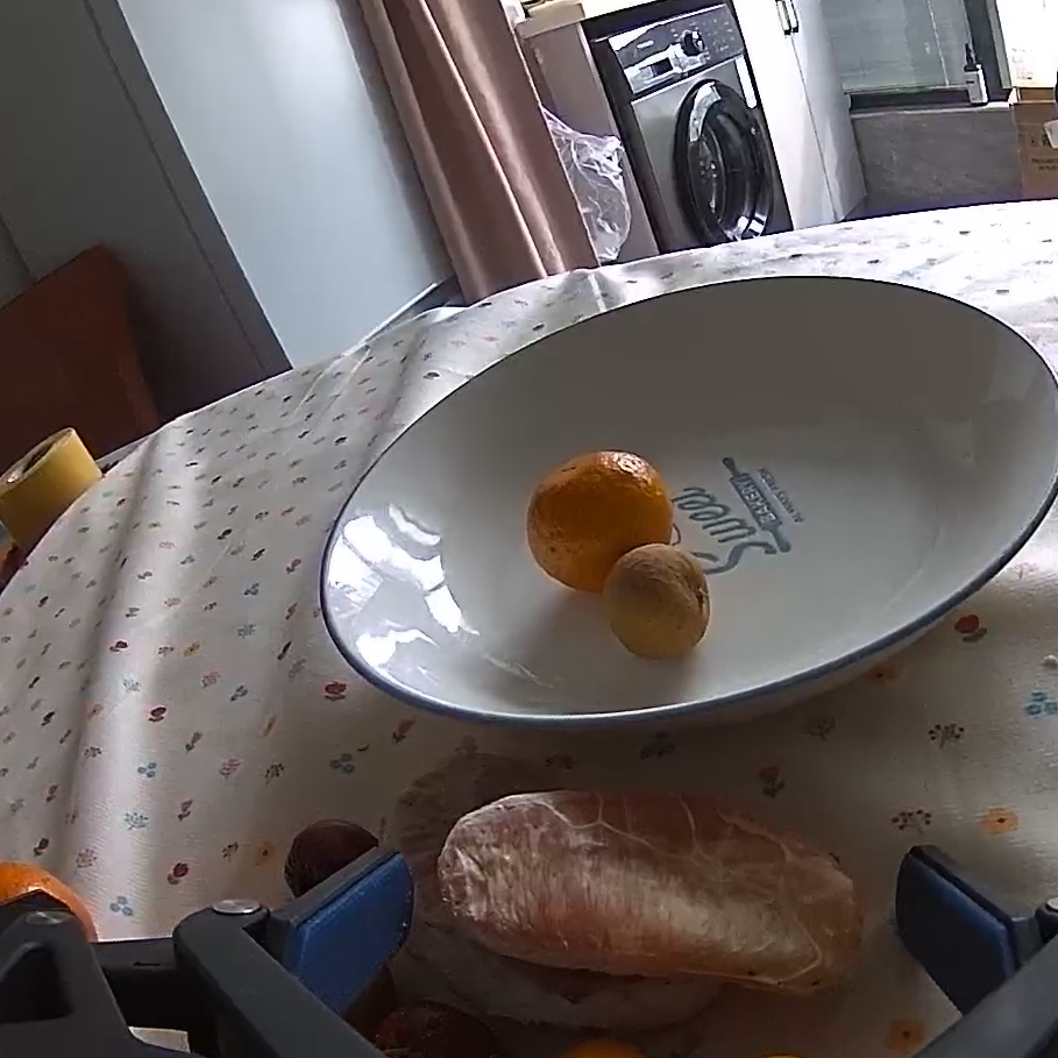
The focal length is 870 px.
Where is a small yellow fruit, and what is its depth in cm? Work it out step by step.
Position in the image: (657, 595)
Endpoints: (656, 545), (656, 659)
Apparent size = 659 - 545 = 114 px
Physical size: about 2.7 cm
Distance = focal length * physical size / apparent size = 870 * 2.7 / 114 = 20.6 cm
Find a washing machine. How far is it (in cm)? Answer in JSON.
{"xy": [688, 116], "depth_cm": 153.9}
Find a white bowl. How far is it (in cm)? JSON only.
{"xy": [857, 448], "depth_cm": 25.3}
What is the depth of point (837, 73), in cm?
220.1
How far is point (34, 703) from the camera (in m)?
0.312
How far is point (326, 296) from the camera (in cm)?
97.3
